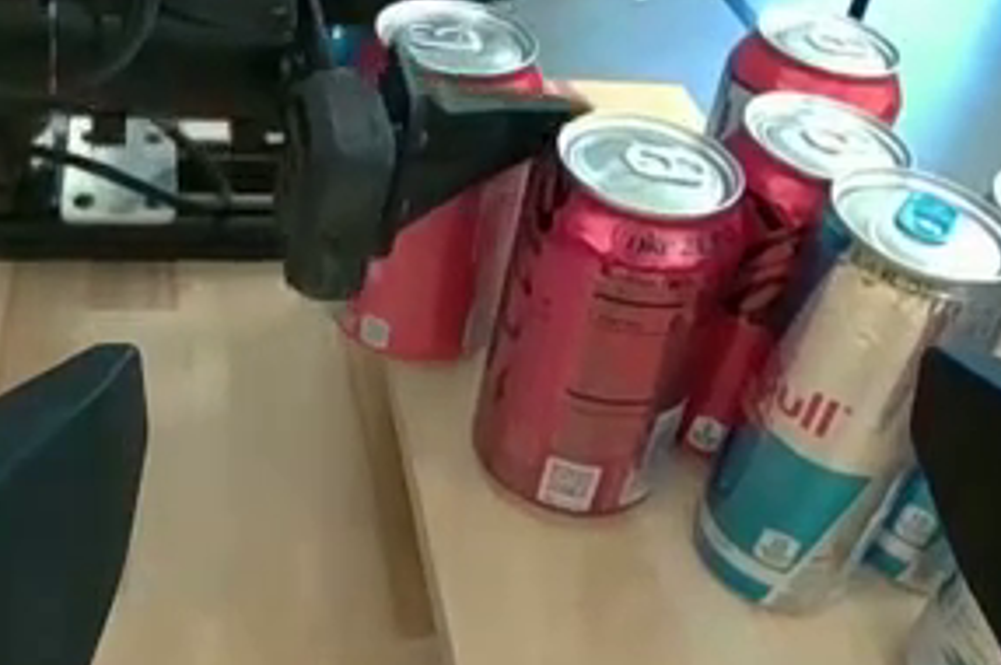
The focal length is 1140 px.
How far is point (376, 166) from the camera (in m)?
0.27
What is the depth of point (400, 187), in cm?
28.4
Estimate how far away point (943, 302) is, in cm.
28.4
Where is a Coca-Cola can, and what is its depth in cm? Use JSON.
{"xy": [624, 243], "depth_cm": 30.9}
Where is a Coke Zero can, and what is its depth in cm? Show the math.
Position in the image: (820, 57)
Edges: (722, 77), (896, 63)
Apparent span = sqrt((896 - 722)^2 + (77 - 63)^2) = 175 px
Actual span ≈ 6.2 cm
Depth = focal length * actual span / apparent span = 1140 * 6.2 / 175 = 40.4 cm
